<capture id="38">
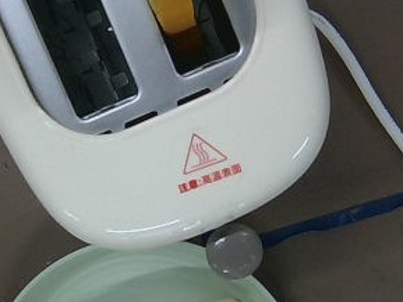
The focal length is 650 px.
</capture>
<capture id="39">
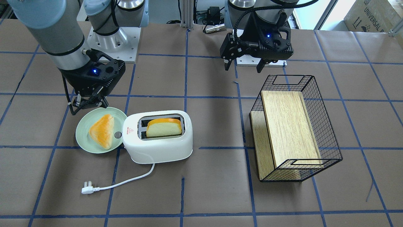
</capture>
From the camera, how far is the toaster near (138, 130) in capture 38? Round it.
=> Maybe 24 centimetres.
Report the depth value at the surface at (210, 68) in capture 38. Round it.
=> Approximately 25 centimetres.
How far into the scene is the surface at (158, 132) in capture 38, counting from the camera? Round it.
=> 25 centimetres from the camera.
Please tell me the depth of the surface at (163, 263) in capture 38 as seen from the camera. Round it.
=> Looks like 40 centimetres.
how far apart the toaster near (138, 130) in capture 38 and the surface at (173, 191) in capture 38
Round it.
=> approx 3 centimetres
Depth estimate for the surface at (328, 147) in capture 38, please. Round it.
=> 41 centimetres, roughly.
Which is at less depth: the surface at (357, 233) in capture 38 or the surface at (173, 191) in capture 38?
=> The surface at (173, 191) in capture 38.
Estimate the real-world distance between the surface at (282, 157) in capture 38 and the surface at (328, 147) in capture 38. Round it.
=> ~17 centimetres
